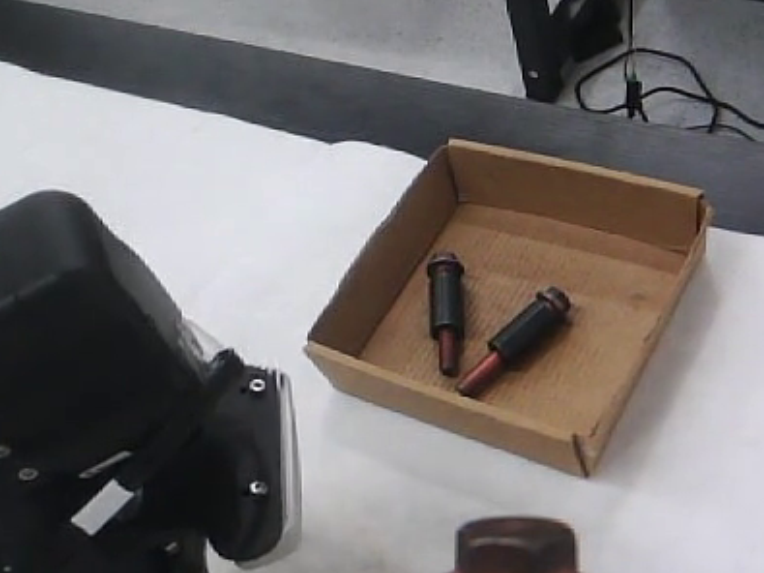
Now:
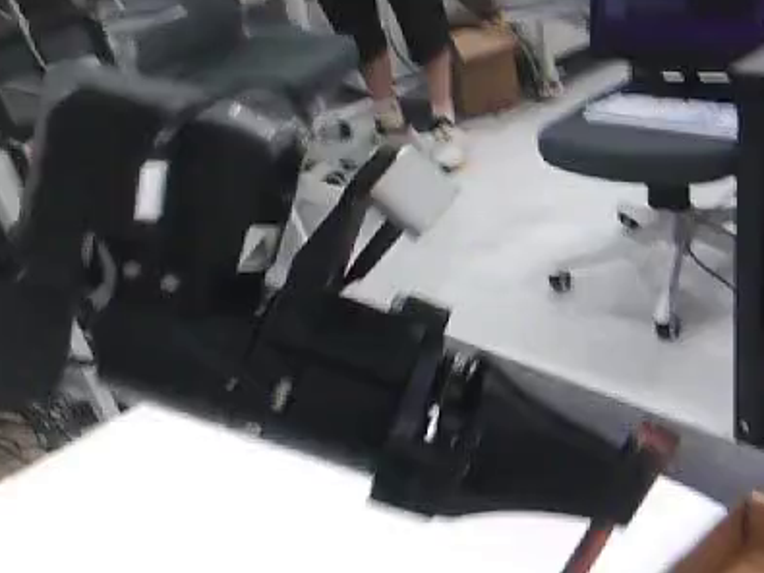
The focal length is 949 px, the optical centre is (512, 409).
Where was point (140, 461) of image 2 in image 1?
out of view
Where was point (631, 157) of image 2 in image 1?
out of view
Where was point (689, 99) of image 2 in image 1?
out of view
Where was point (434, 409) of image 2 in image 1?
out of view
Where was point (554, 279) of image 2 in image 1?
out of view
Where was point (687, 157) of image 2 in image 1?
out of view
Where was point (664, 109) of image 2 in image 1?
out of view
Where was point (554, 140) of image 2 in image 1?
out of view
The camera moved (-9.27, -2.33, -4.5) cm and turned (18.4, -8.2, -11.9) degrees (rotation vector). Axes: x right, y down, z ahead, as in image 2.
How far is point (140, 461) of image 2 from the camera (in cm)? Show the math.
Match in image 1: out of view, so can't triangulate
Estimated depth ≈ 77.3 cm
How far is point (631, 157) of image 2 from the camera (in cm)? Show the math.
Match in image 1: out of view, so can't triangulate
Estimated depth ≈ 194.6 cm
